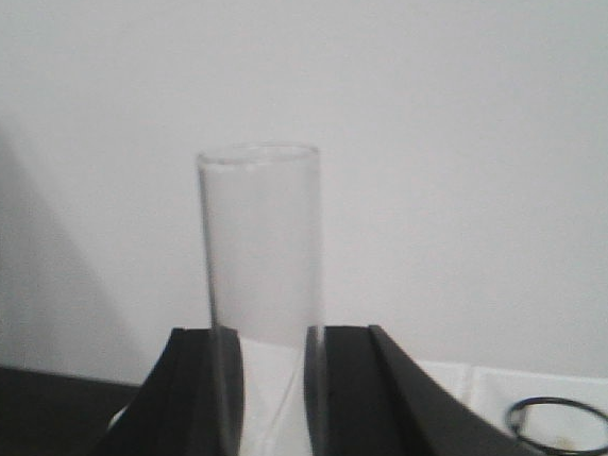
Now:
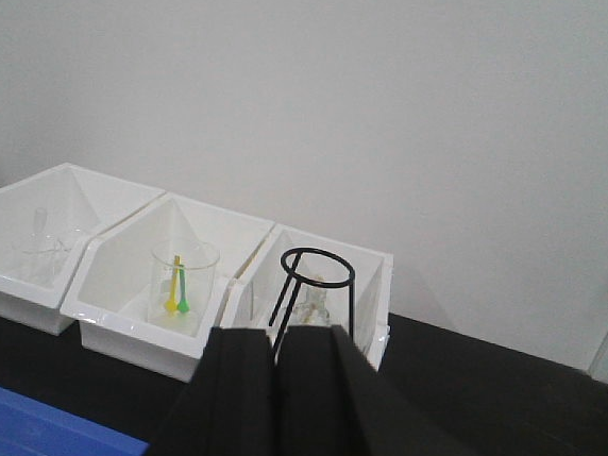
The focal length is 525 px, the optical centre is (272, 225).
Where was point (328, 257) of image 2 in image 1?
[565, 405]
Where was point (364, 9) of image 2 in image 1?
[507, 116]
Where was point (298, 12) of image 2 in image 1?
[433, 138]
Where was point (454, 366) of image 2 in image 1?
out of view
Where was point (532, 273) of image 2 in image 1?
out of view
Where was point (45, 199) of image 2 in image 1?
hidden
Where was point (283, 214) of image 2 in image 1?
[468, 355]
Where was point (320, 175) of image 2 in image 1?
[503, 302]
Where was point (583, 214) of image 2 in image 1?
out of view
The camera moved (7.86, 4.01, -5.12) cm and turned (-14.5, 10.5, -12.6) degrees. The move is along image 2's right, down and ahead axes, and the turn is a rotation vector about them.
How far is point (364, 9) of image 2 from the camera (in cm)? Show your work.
In image 1: (507, 116)
Lens distortion: small
Corrected for the turn = (507, 116) rotated by (14.5, -10.5, 12.6) degrees = (444, 26)
Parallax in x = 444 - 364 = 80 px
Pixels from centre = 444 - 272 = 172 px
Depth = (focal length × move right - pixels from centre × move ahead) / parallax = (525 × 7.86 - 172 × (-5.12)) / 80 = (4126.5 - (-880.64)) / 80 = 5007.14 / 80 = 62.6 cm
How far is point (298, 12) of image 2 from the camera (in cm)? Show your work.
In image 1: (433, 138)
Lens distortion: small
Corrected for the turn = (433, 138) rotated by (14.5, -10.5, 12.6) degrees = (370, 29)
Parallax in x = 370 - 298 = 72 px
Pixels from centre = 370 - 272 = 98 px
Depth = (focal length × move right - pixels from centre × move ahead) / parallax = (525 × 7.86 - 98 × (-5.12)) / 72 = (4126.5 - (-501.76)) / 72 = 4628.26 / 72 = 64.3 cm
